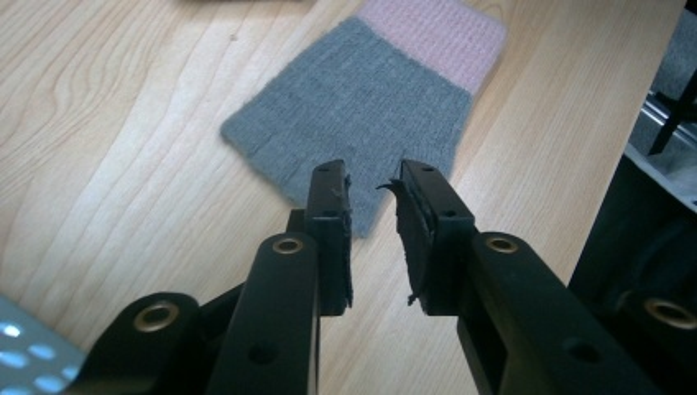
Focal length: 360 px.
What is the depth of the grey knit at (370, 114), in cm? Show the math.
Actual size ≈ 10.5 cm
Edge pixels: (287, 195), (423, 65)
Size in pixels = √((423 - 287)² + (195 - 65)²) = 188 px
Depth = focal length × actual size / size in pixels = 360 × 10.5 / 188 = 20.1 cm
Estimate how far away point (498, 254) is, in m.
0.072
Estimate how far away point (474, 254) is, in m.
0.074
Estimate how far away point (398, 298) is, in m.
0.182
